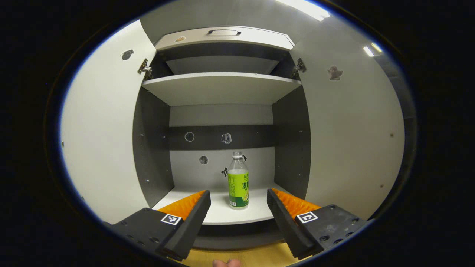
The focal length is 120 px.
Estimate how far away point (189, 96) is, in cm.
41.8
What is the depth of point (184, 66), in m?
0.397
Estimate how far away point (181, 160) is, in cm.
50.2
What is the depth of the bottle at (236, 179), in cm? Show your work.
True size ≈ 5.8 cm
Endpoints: (228, 180), (248, 179)
Size in the image = √((248 − 228)² + (180 − 179)²) = 20 px
Distance from the camera = focal length × true size ÷ size in the image = 120 × 5.8 ÷ 20 = 34.8 cm
